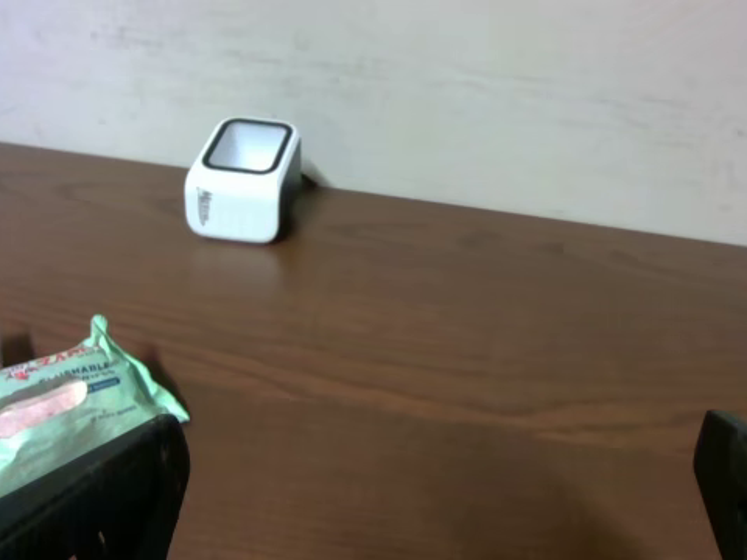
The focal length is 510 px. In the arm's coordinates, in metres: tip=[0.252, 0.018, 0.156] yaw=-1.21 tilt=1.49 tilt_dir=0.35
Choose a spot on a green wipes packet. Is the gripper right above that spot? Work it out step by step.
Green wipes packet: pixel (36, 414)
Spot straight below the gripper: below the image
Gap right in the image ~ -0.188 m
Gap up in the image ~ 0.117 m
Image right, in the arm's axes = (cos(yaw), sin(yaw)) = (cos(-1.21), sin(-1.21)) = (0.353, -0.936)
Image up, in the arm's axes = (-sin(yaw), cos(yaw)) = (0.936, 0.353)
Move = gap right * image right + gap up * image up = -0.188 * (0.353, -0.936) + 0.117 * (0.936, 0.353) = (0.043, 0.217) m
Target = tip + move = (0.252, 0.018) + (0.043, 0.217) = (0.295, 0.235) m
Distance to move = sqrt(0.043**2 + 0.217**2) = 0.221 m
Lined up (within 0.02 m)? 0.221 >= 0.02, so no
